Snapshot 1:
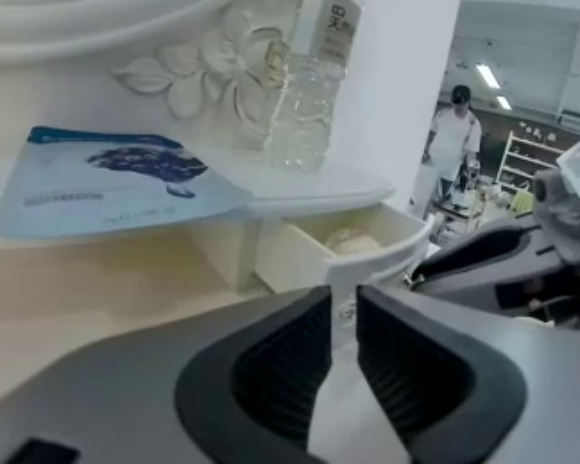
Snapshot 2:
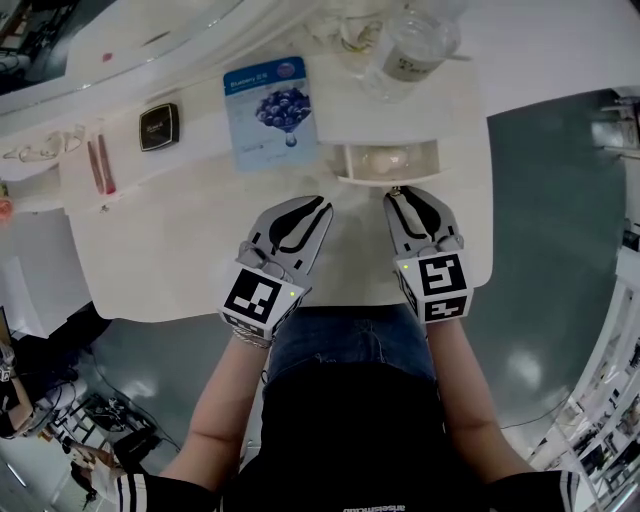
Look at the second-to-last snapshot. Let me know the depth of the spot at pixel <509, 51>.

~239.1 cm

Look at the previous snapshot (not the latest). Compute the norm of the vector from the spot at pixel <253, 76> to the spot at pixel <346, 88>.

~20.6 cm

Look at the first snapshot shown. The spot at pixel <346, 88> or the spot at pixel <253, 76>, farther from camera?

the spot at pixel <346, 88>

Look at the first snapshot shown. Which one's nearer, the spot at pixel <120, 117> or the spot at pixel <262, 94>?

the spot at pixel <120, 117>

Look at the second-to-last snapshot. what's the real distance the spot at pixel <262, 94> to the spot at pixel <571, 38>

~377.0 cm

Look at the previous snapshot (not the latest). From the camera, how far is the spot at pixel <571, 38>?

~143.3 cm

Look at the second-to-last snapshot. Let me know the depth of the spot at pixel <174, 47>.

~19.0 cm

